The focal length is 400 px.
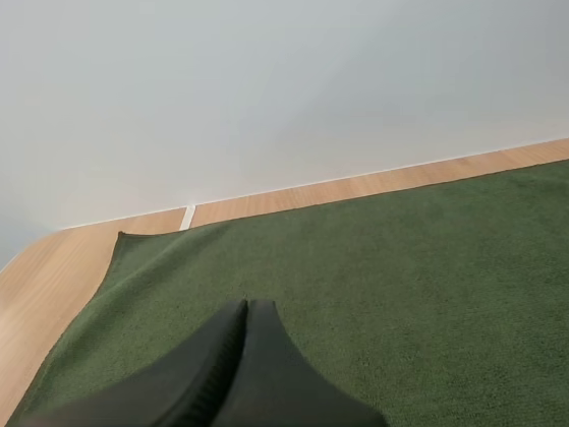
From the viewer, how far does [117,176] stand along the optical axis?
0.486m

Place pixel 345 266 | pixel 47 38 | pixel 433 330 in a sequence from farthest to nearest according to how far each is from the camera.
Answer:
pixel 47 38, pixel 345 266, pixel 433 330

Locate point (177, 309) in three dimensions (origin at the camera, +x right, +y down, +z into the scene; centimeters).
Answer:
(-9.1, 8.2, 33.7)

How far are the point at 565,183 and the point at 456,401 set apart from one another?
10.71 inches

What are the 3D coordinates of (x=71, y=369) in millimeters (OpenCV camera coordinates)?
(-163, 120, 303)

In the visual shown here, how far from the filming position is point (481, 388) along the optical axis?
0.224m

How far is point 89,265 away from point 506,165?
0.477m

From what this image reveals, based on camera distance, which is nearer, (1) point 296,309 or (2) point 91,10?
(1) point 296,309

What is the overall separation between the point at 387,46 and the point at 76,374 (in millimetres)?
412

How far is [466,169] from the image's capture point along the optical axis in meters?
0.450

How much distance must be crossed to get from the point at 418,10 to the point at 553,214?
0.233m

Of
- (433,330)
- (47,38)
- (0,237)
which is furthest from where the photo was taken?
(0,237)

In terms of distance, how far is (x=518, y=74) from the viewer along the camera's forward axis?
42.5cm

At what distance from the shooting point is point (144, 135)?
459 millimetres

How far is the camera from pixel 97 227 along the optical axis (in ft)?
1.667

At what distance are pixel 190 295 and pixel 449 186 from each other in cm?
28.3

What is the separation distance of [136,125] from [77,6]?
125mm

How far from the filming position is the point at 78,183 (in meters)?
0.490

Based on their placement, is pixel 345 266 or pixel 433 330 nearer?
pixel 433 330

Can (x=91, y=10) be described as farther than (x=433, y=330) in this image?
Yes

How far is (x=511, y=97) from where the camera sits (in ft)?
1.437

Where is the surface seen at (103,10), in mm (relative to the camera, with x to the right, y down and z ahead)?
(-177, -199, 388)

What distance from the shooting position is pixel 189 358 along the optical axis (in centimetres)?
7.7
